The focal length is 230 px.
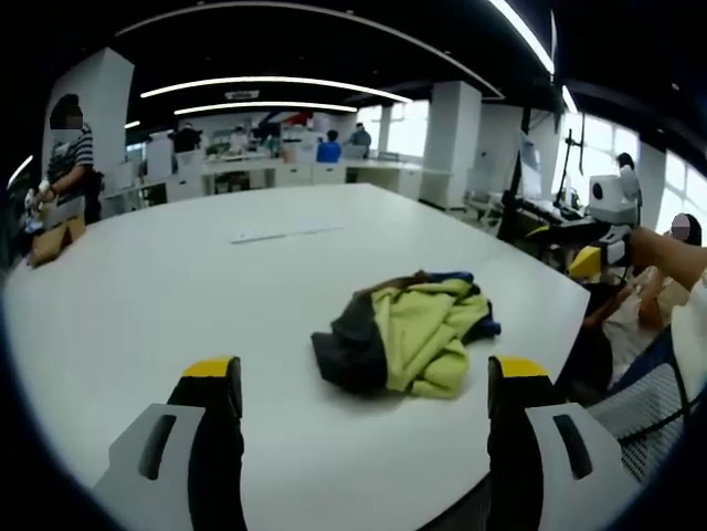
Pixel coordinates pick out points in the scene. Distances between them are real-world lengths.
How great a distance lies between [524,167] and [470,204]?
2738mm

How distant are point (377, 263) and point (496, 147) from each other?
499.8 cm

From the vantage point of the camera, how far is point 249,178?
4333mm

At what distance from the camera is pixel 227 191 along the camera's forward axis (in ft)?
13.521

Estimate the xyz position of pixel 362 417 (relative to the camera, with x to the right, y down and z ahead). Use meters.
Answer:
(-0.001, 0.146, 0.183)

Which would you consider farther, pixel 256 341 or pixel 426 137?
pixel 426 137

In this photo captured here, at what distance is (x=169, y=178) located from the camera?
1.565 metres

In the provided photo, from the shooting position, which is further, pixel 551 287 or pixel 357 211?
pixel 357 211

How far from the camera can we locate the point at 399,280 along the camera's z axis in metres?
0.325

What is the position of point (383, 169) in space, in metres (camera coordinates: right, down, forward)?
(0.293, -1.300, 3.200)

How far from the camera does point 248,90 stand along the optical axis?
4.402 m

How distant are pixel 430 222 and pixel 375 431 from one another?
2.187 feet

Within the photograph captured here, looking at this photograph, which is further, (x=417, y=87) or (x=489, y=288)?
(x=417, y=87)

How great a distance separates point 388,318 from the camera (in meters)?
0.264

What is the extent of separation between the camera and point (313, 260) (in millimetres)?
443

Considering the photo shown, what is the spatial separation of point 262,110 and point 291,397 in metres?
6.911

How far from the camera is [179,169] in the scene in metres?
1.630

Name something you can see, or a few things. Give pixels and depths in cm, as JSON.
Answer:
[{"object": "thin pale strip", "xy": [285, 233], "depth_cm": 54.5}]
